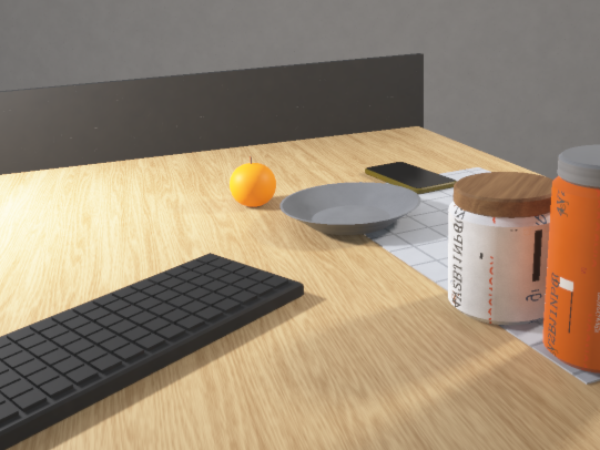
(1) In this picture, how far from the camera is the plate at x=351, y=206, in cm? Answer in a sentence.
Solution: I'd estimate 81.6 cm.
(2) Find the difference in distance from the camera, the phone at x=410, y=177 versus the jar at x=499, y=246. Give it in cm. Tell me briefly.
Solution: Looks like 41.5 cm.
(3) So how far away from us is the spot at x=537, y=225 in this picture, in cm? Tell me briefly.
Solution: Estimated at 48.5 cm.
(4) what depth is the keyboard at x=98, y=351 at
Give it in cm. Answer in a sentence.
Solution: Its depth is about 48.8 cm.
